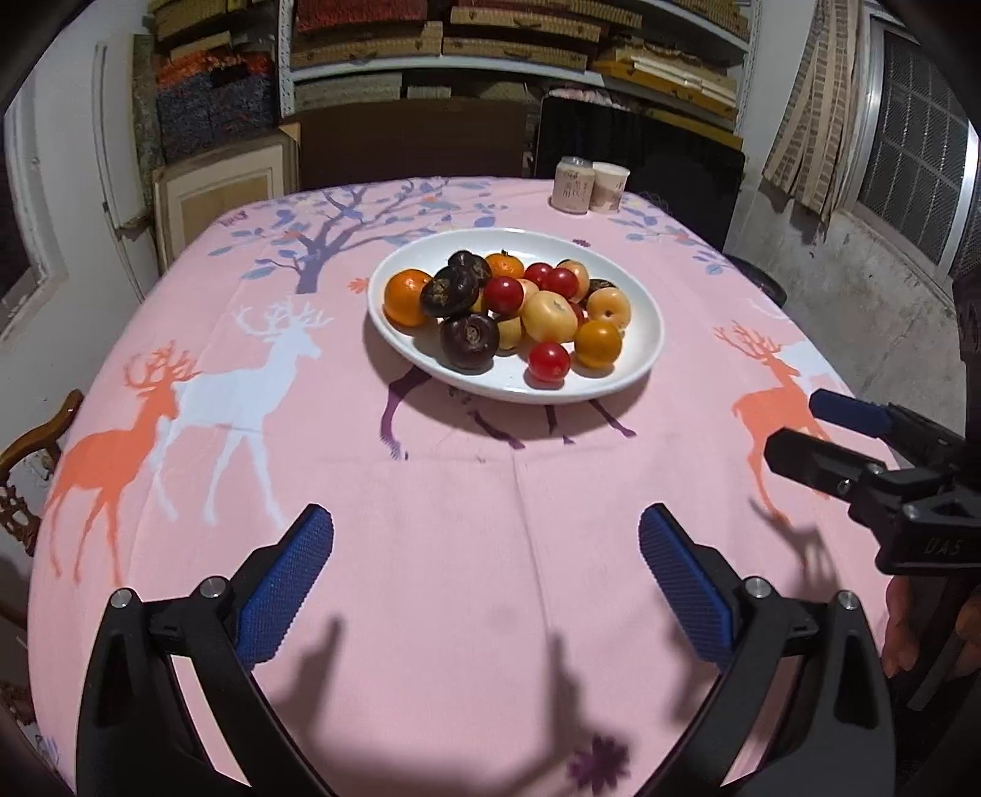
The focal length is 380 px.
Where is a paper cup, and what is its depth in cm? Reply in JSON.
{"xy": [611, 178], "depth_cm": 52.6}
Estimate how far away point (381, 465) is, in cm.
22.6
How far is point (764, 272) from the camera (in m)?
1.287
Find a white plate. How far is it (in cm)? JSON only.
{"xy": [506, 369], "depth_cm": 28.0}
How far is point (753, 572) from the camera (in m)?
0.184
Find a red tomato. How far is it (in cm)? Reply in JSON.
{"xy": [550, 361], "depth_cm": 25.5}
